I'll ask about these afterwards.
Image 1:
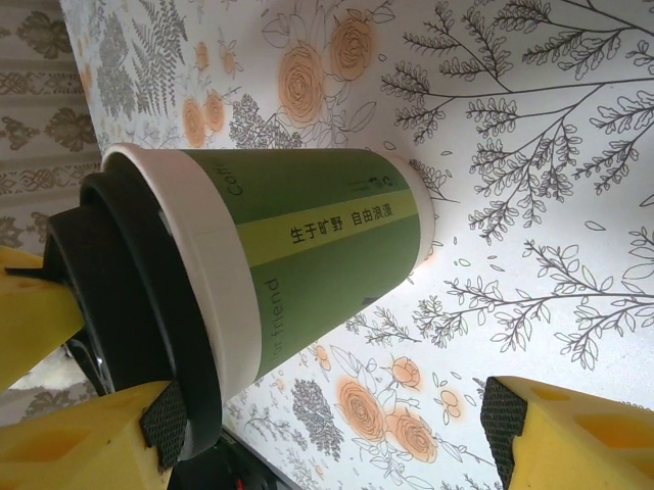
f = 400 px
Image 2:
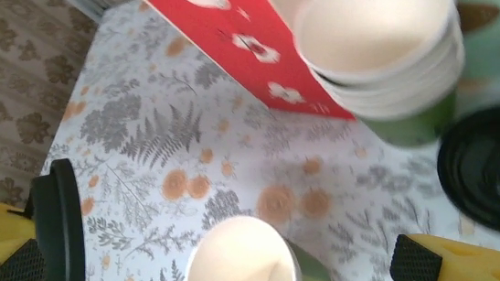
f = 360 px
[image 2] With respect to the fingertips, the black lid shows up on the right side of the frame.
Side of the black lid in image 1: left.
